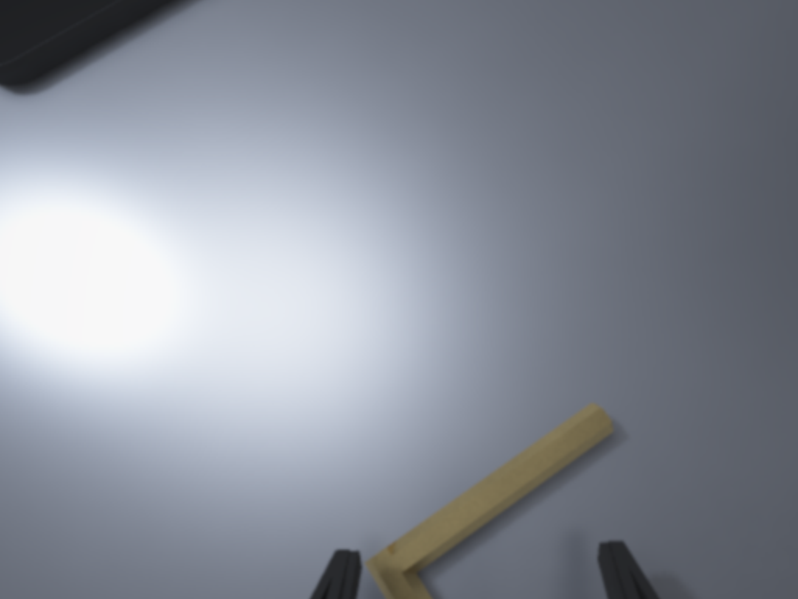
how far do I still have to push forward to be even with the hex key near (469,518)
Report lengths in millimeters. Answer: 12 millimeters.
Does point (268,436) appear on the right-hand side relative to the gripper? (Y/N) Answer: N.
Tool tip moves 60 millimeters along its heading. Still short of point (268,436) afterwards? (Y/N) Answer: N.
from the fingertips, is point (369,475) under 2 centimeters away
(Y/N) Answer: N.
